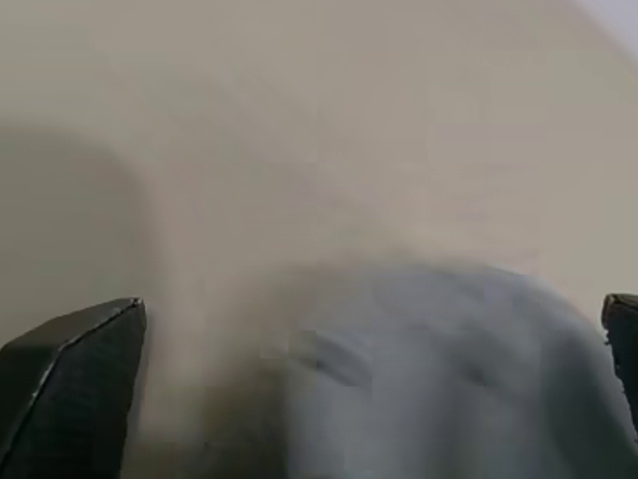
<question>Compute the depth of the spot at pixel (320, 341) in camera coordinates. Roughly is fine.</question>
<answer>approx. 0.10 m</answer>
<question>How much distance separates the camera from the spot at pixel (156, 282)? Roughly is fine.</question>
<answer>approx. 0.11 m</answer>
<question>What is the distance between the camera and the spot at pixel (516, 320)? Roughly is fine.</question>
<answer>approx. 0.10 m</answer>
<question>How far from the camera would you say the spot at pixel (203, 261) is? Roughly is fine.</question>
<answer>approx. 0.12 m</answer>
